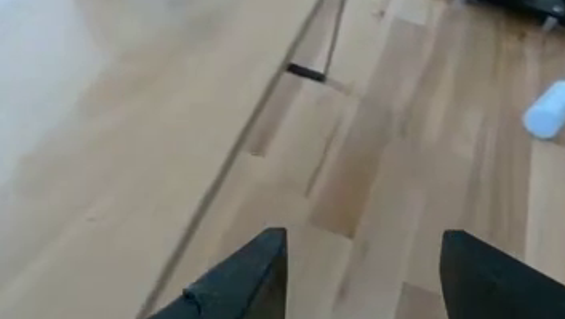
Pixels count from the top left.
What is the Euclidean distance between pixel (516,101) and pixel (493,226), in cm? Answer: 15.9 cm.
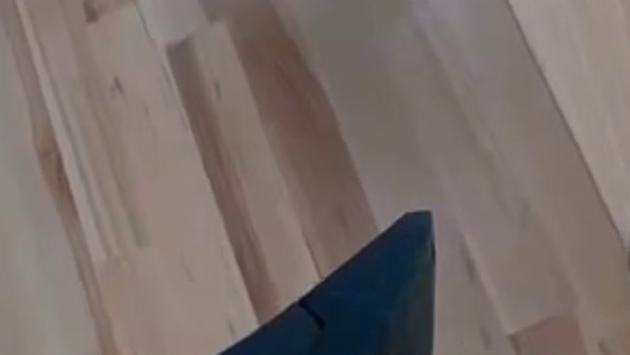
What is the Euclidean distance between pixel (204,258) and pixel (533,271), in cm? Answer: 19.8 cm.
